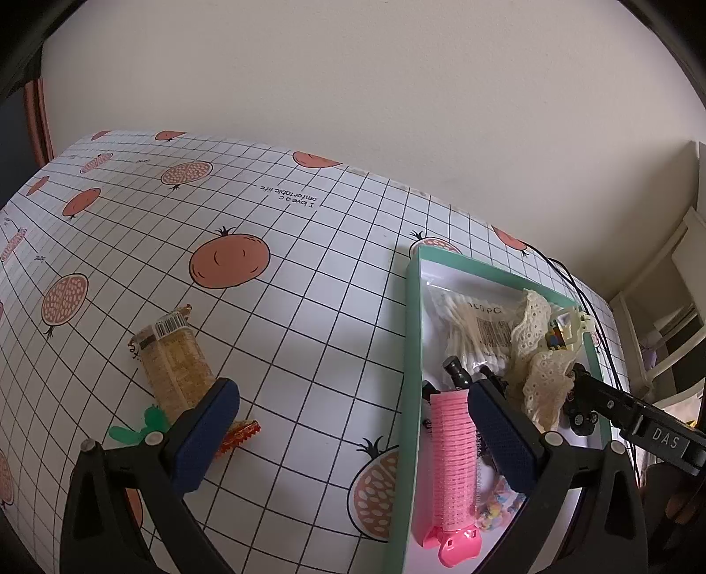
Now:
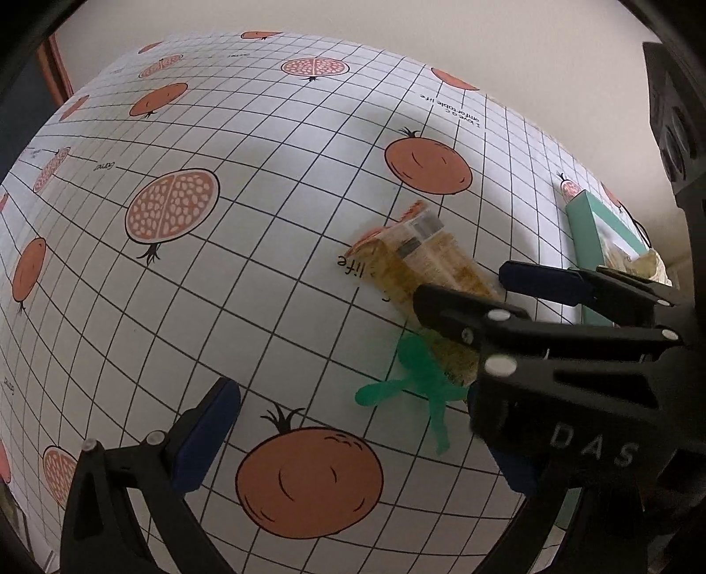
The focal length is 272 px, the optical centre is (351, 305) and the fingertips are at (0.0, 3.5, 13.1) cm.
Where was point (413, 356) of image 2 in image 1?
[153, 421]
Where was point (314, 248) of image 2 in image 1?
[120, 339]
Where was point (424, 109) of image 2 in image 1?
[255, 202]
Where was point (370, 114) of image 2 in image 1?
[199, 219]
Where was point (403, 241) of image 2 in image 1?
[144, 337]
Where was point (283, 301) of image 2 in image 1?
[98, 374]
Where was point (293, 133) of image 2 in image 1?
[138, 245]
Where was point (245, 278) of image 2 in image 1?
[85, 356]
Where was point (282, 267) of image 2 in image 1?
[103, 351]
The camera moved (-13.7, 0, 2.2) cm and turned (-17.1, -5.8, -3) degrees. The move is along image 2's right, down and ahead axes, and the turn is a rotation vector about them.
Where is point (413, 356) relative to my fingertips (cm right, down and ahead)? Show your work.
In image 1: (153, 421)
Lens distortion: too large to triangulate
Depth ~ 13.0 cm
Right of the camera ~ 3.1 cm
Down from the camera ~ 2.5 cm
From the fingertips = (right, down, depth) - fingertips = (3.1, 2.5, 13.0) - (0.0, 3.5, 13.1) = (3.1, -1.0, -0.1) cm
Would closing now pinch that exact spot? maybe
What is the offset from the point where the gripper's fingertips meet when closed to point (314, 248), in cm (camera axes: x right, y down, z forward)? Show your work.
In image 1: (120, 339)
Lens distortion: too large to triangulate
Depth ~ 14.1 cm
Right of the camera = (x - centre x) * depth / focal length = (314 - 351) * 14.1 / 272 = -1.9 cm
Down from the camera = (y - centre y) * depth / focal length = (248 - 305) * 14.1 / 272 = -3.0 cm
From the fingertips = (right, down, depth) - fingertips = (-1.9, -3.0, 14.1) - (0.0, 3.5, 13.1) = (-1.9, -6.5, 1.0) cm
Would closing now pinch that exact spot? no
